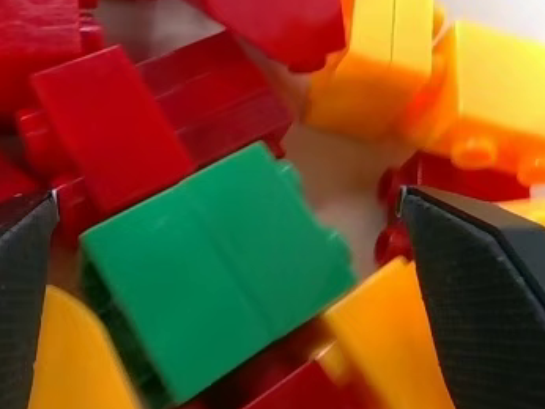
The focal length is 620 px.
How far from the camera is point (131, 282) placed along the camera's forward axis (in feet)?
0.326

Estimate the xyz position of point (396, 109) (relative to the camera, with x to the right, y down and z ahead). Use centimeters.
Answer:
(2.8, -2.2, 14.4)

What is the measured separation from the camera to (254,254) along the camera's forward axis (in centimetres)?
10.8

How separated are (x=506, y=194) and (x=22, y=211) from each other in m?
0.105

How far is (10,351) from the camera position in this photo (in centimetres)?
7.4

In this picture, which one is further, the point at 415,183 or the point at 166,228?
the point at 415,183

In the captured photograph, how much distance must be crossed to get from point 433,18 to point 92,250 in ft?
0.307

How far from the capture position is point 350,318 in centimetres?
11.0

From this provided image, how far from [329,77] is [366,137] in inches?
0.91

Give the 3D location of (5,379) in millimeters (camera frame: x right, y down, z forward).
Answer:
(-32, 21, 72)

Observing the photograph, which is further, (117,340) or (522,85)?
(522,85)

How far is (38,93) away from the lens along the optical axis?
106 mm

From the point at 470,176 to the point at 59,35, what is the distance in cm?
9.3

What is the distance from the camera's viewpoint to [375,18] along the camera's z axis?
0.443 ft

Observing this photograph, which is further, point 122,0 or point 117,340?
point 122,0

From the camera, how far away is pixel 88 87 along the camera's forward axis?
110 mm

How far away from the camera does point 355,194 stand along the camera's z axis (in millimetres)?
150

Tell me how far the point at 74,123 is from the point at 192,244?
1.19 inches

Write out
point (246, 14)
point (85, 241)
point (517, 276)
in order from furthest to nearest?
point (246, 14), point (85, 241), point (517, 276)

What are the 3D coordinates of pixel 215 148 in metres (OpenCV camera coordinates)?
(-0.012, -0.012, 0.128)

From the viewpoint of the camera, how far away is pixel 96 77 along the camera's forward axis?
111 mm

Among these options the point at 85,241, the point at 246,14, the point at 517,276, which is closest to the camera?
the point at 517,276

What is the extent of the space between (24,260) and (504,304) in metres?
0.060
